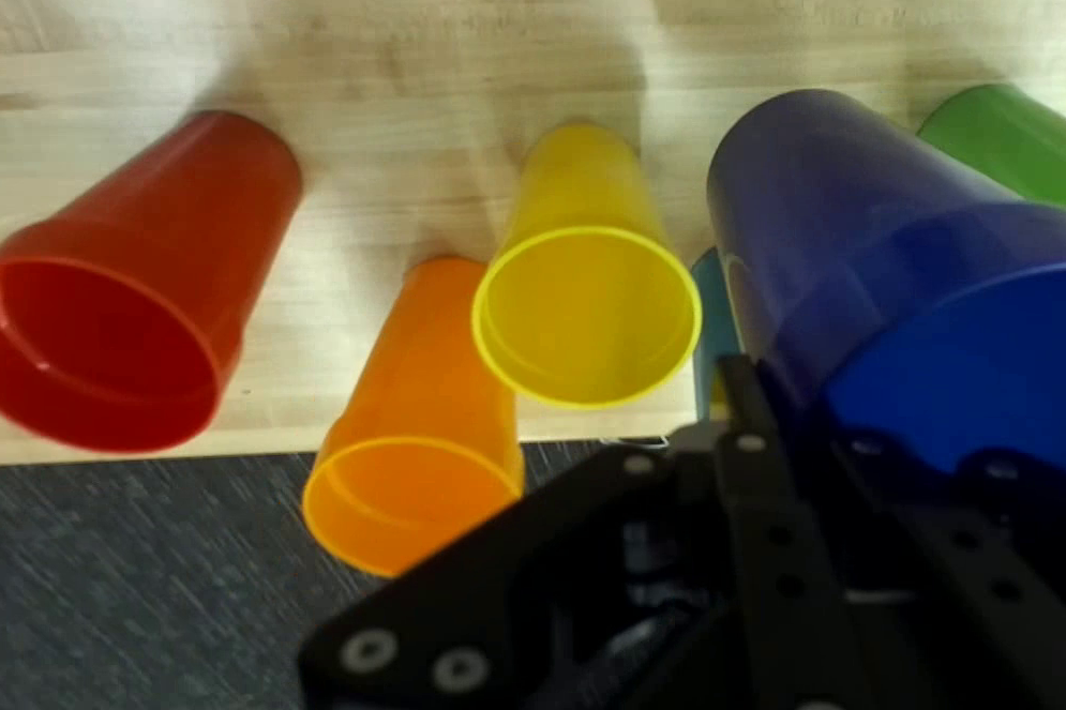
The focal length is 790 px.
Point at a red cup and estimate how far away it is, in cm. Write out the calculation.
Position in the image: (143, 282)
Opposite edges: (80, 197), (218, 406)
Span in the image = sqrt((218 - 80)^2 + (406 - 197)^2) = 250 px
True span: about 9.2 cm
Distance from the camera = focal length * true span / span in the image = 790 * 9.2 / 250 = 29.1 cm
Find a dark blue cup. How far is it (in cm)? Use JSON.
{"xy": [849, 191], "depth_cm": 17.3}
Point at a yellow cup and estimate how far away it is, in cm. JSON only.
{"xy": [581, 304], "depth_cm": 35.9}
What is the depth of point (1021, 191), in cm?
30.9
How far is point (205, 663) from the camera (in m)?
2.356
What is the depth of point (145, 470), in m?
1.880
